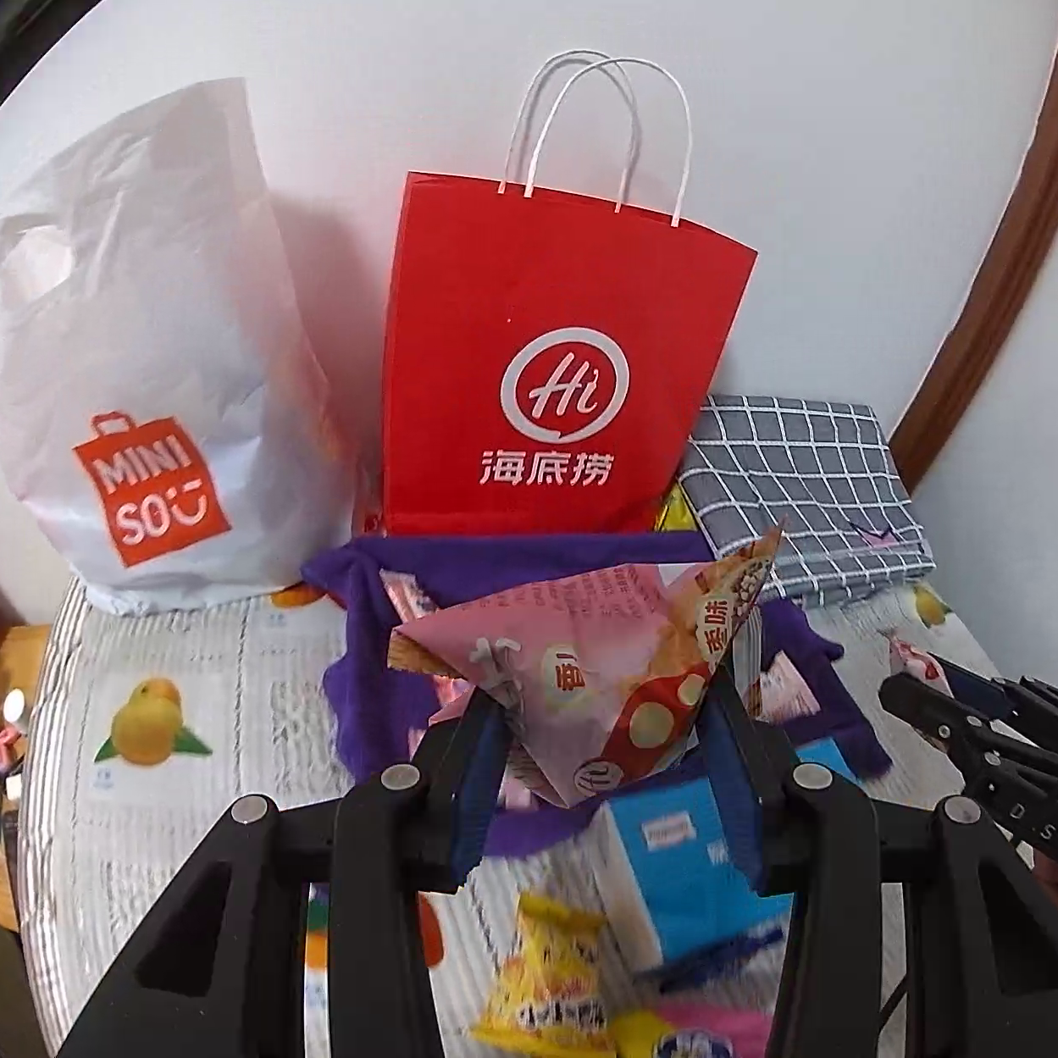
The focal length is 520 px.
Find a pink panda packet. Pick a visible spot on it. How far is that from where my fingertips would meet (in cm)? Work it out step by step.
Where the fingertips would meet: at (603, 681), depth ≈ 13.1 cm
Pink panda packet: at (601, 661), depth ≈ 10.1 cm
Forward = object depth - fingertip depth = 10.1 - 13.1 = -3.0 cm
Right of the fingertips ≈ 0.0 cm
Down from the fingertips ≈ -1.2 cm
Total distance = √(forward² + right² + down²) = √((-3.0)² + 0.0² + (-1.2)²) = 3.2 cm
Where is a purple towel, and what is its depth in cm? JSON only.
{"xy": [380, 704], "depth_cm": 26.8}
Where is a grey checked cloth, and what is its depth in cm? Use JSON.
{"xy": [813, 467], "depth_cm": 54.2}
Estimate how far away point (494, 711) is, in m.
0.10
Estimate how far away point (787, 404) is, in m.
0.55
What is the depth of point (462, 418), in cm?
31.1
